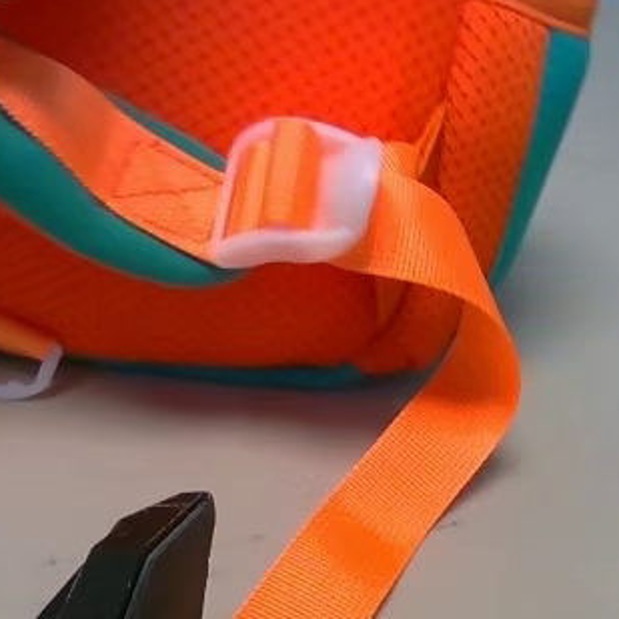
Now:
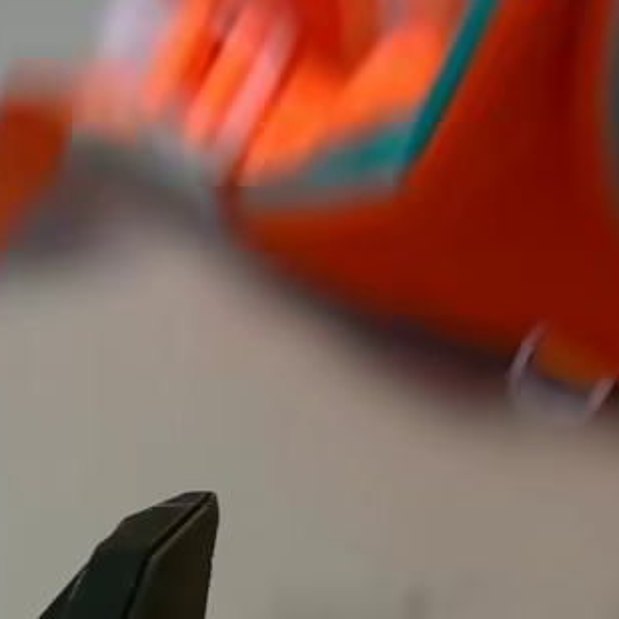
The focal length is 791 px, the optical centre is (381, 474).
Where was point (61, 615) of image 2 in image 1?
on the gripper
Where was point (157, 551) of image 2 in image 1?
on the gripper
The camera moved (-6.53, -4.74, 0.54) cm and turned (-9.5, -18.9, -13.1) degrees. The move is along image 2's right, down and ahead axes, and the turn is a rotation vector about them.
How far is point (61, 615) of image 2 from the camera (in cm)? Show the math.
Same point in image 1: it moves with the camera, so can't triangulate
Estimated depth: about 8.5 cm
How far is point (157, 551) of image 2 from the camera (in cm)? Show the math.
Same point in image 1: it moves with the camera, so can't triangulate
Estimated depth: about 9.7 cm
